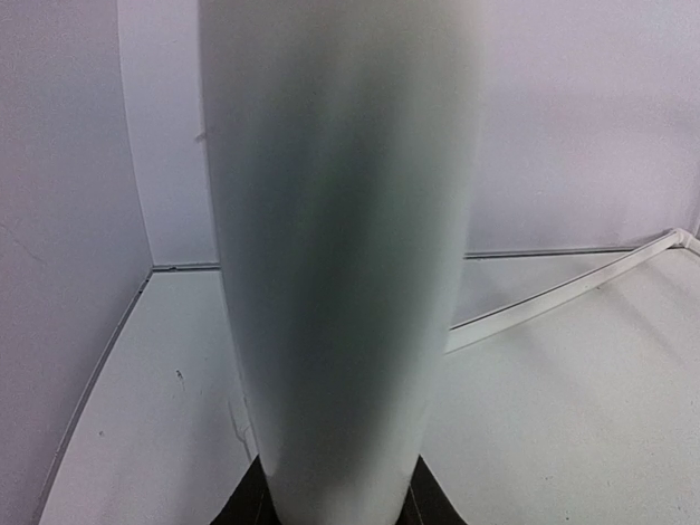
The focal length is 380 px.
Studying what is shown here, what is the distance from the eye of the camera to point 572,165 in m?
0.542

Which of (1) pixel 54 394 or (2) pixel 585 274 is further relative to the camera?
(2) pixel 585 274

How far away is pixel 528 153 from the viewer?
1.717ft

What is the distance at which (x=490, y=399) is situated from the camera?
12.55 inches

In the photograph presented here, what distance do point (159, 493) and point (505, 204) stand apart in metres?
0.577

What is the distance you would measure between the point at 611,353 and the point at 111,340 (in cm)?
57.9

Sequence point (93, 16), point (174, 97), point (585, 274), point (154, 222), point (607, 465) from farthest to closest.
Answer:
point (154, 222) → point (585, 274) → point (174, 97) → point (93, 16) → point (607, 465)

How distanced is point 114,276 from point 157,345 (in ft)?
0.377

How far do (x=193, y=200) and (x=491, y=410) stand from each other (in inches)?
17.75

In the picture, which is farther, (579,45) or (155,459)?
(579,45)

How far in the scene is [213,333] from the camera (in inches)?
15.42

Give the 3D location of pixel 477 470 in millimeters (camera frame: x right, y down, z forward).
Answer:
(99, 161, 254)

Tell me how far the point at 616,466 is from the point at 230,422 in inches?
13.18

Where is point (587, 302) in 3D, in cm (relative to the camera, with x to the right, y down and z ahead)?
(32.3, 5.4, 44.6)

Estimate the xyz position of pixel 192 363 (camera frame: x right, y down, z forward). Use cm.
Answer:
(-15.8, 10.2, 35.1)

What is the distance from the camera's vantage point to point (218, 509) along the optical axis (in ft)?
0.723

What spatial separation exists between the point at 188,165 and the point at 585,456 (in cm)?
55.8

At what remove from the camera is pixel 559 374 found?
33.8 cm

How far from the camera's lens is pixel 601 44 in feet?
1.446

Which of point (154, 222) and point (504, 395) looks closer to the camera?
point (504, 395)

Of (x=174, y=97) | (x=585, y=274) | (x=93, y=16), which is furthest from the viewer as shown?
(x=585, y=274)

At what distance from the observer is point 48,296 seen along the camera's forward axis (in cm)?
27.2

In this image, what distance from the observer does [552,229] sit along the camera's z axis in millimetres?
597
